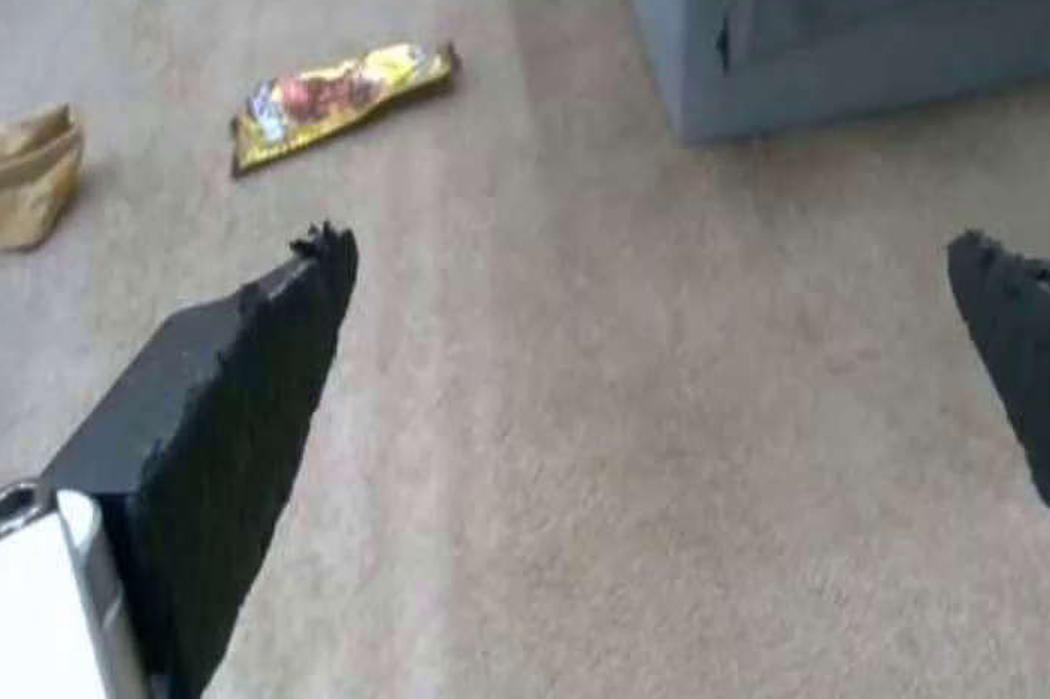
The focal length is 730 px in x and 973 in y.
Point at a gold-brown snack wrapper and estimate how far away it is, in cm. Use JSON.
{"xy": [303, 109], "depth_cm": 64.0}
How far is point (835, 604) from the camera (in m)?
0.398
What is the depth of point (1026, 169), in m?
0.570
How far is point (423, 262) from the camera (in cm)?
55.1
